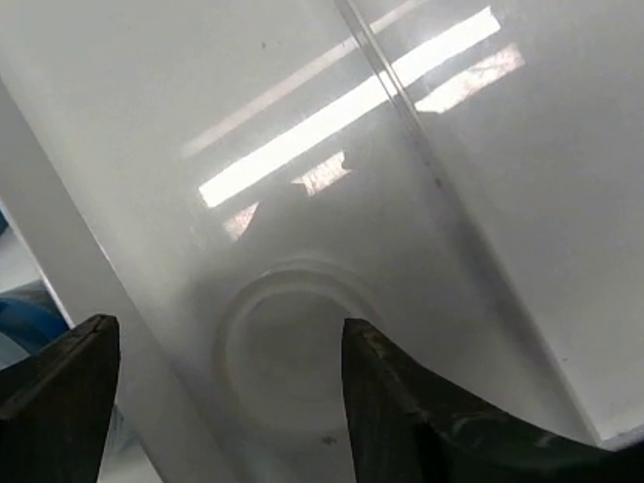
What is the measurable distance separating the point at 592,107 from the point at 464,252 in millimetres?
48

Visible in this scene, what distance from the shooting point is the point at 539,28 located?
0.538ft

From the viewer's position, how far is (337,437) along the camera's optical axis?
18.2 cm

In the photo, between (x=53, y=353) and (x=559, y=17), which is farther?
(x=559, y=17)

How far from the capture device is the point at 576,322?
6.84 inches

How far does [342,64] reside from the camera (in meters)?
0.171

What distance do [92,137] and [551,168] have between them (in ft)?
0.432

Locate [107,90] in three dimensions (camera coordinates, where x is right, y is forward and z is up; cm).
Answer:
(-6.5, 17.9, 4.6)

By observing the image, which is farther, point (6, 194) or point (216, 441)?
point (216, 441)

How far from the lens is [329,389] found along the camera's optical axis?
180mm

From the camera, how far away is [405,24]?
167mm

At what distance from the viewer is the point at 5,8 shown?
0.178 m

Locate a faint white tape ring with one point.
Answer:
(286, 351)

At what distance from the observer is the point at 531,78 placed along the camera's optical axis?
166mm

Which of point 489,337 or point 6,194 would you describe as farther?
point 489,337

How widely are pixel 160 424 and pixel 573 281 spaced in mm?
120

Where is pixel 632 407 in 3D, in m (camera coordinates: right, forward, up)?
(0.085, 0.176, -0.046)

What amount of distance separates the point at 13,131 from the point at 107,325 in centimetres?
7.8
